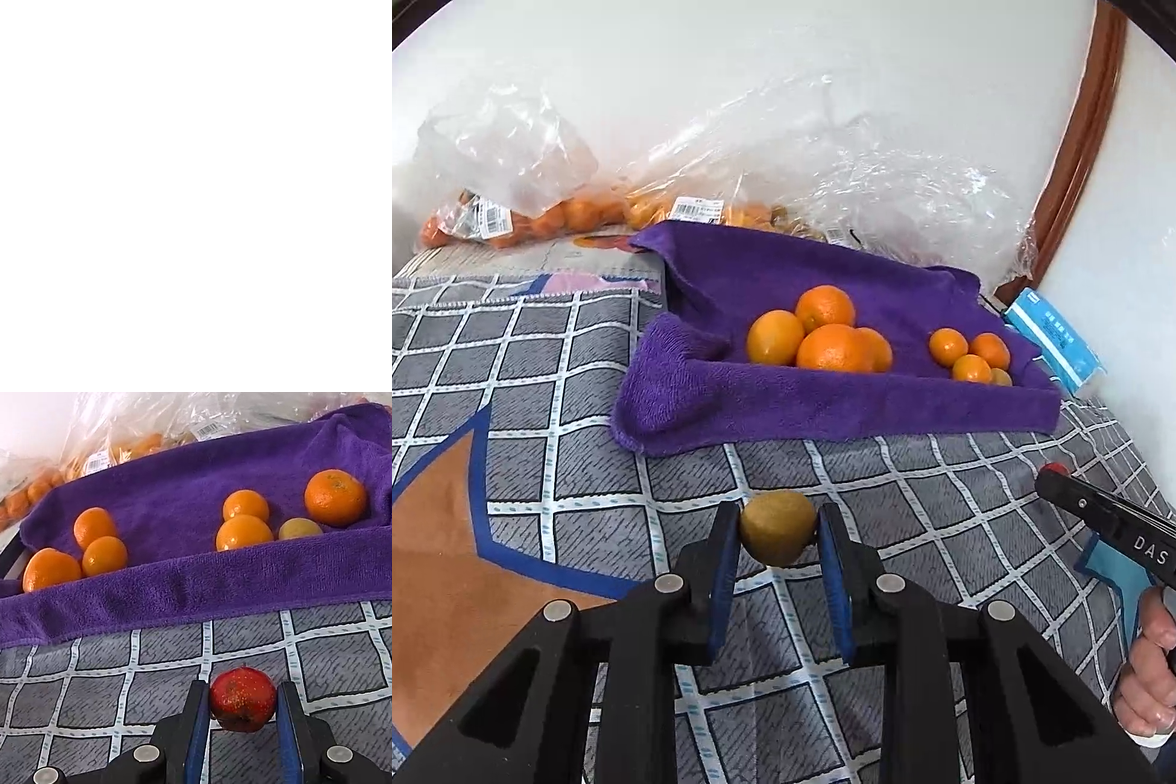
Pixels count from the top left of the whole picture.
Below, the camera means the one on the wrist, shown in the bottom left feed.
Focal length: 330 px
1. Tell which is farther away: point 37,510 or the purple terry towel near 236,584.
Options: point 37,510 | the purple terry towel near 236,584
point 37,510
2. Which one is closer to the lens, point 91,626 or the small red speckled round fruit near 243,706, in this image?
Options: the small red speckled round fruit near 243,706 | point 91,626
the small red speckled round fruit near 243,706
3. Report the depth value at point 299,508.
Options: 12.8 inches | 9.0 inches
9.0 inches
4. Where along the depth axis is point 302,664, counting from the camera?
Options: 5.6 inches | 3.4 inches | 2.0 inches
5.6 inches
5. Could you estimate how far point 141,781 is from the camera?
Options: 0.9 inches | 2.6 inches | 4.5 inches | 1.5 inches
2.6 inches
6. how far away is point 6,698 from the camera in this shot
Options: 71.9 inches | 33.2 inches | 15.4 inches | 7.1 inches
7.1 inches
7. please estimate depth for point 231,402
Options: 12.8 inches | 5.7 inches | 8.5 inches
12.8 inches
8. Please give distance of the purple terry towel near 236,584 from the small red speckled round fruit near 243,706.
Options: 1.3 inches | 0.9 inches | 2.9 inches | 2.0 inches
2.9 inches
